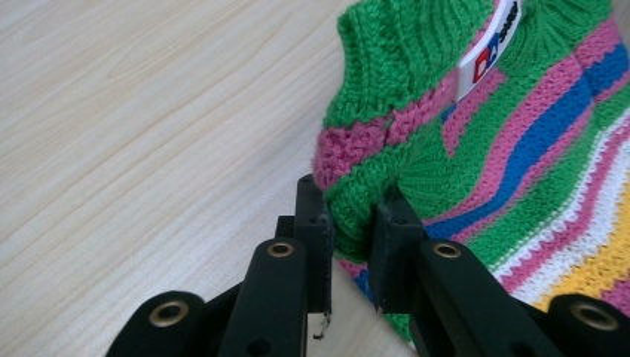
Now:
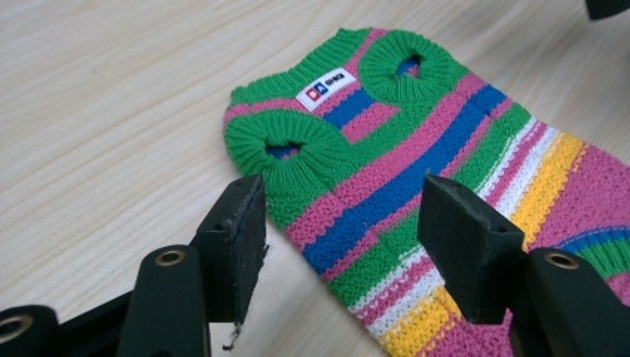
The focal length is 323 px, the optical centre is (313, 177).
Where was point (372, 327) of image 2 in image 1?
out of view
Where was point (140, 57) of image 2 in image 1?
[156, 54]
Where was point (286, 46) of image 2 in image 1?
[314, 29]
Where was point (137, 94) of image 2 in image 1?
[157, 98]
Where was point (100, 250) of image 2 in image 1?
[135, 279]
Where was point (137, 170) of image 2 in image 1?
[164, 187]
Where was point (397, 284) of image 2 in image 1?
hidden
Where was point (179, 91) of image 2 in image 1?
[200, 92]
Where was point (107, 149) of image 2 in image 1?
[132, 164]
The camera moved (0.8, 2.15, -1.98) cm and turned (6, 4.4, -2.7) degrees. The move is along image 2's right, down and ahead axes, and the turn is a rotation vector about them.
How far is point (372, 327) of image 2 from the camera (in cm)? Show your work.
Match in image 1: out of view, so can't triangulate
Depth by eye ~ 13.4 cm
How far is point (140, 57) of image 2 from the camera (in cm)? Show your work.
Match in image 1: (156, 54)
Lens distortion: small
Without the rotation = (156, 54) rotated by (-6, -4.4, 2.7) degrees = (136, 80)
Shift in y = 80 - 57 = 23 px
Pixels from centre = 80 - 177 = -97 px
Depth = (focal length * move down - pixels from centre * move ahead) / shift = (323 * 2.15 - (-97) * (-1.98)) / 23 = (694.45 - 192.06) / 23 = 502.39 / 23 = 21.8 cm
